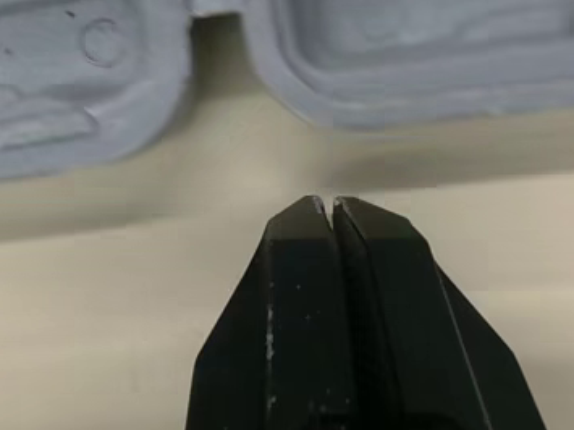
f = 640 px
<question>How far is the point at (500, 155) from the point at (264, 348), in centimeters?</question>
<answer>5.3 centimeters.</answer>
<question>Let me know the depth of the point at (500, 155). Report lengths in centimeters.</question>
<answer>9.8 centimeters.</answer>
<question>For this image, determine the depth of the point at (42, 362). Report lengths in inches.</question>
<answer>4.2 inches.</answer>
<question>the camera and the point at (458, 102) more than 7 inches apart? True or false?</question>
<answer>False.</answer>
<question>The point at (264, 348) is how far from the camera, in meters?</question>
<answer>0.067 meters.</answer>
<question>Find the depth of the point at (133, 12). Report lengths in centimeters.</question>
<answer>9.7 centimeters.</answer>
